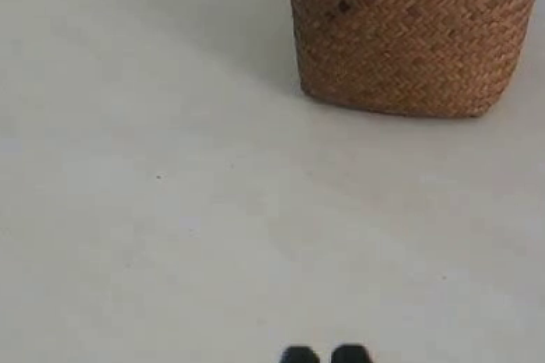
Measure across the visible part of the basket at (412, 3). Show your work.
Actual span ≈ 18.8 cm
Edge pixels: (292, 11), (531, 11)
Apparent span = 531 - 292 = 239 px
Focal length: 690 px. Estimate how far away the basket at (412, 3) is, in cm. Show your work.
Distance = focal length * actual span / apparent span = 690 * 18.8 / 239 = 54.3 cm
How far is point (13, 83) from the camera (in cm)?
65.0
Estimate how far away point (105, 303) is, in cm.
45.3
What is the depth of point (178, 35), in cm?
70.5
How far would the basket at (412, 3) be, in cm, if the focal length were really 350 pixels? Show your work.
Distance = focal length * actual span / apparent span = 350 * 18.8 / 239 = 27.5 cm
